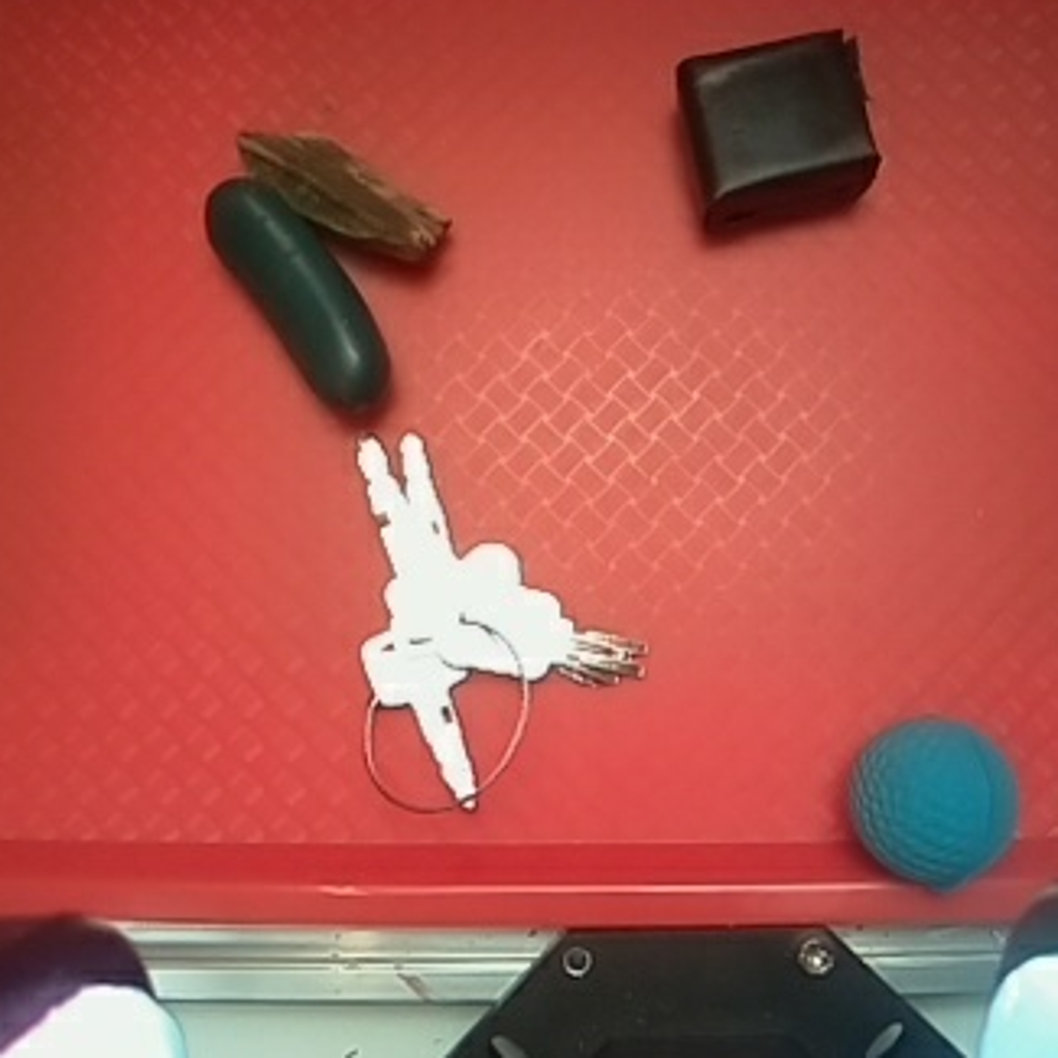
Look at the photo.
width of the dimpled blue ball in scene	1.6 inches
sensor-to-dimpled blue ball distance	10.4 inches
